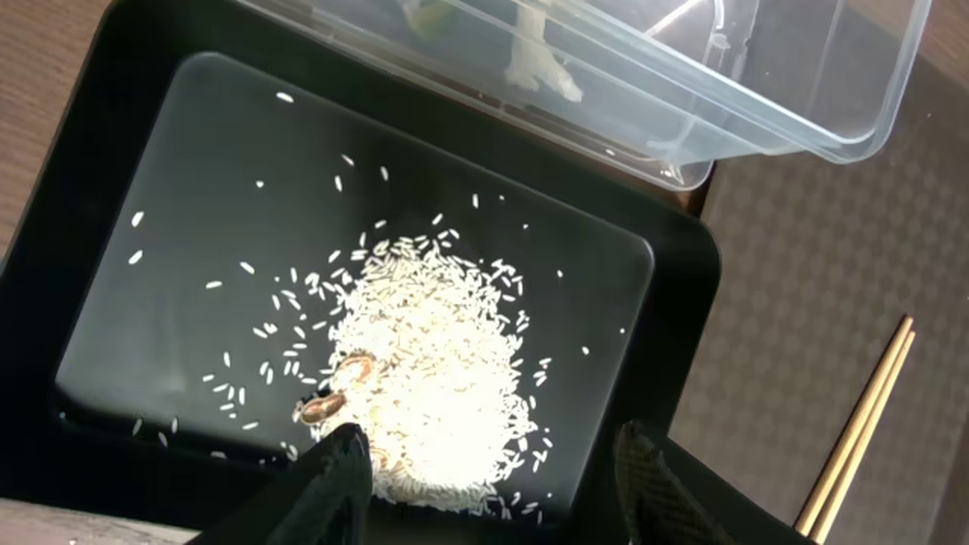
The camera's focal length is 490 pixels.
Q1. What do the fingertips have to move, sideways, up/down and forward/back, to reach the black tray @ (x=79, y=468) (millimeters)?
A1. About 155 mm left, 76 mm down and 62 mm forward.

